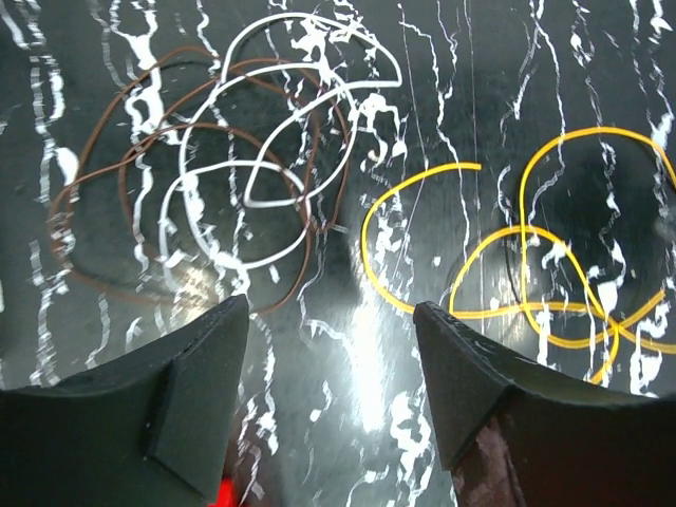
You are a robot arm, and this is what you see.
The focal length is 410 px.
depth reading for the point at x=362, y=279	26 cm
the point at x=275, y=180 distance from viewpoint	25 cm
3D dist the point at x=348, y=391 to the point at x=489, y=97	20 cm
